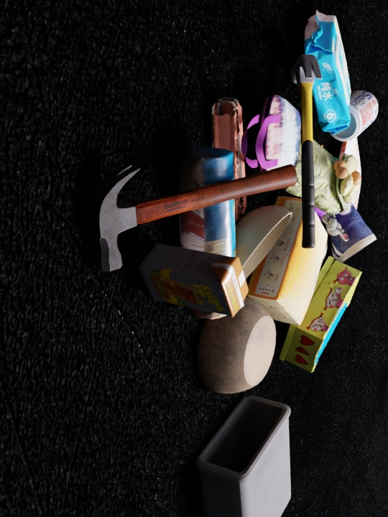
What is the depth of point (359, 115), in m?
1.34
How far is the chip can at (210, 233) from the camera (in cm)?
90.8
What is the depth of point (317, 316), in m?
1.31
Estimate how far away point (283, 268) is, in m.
1.17
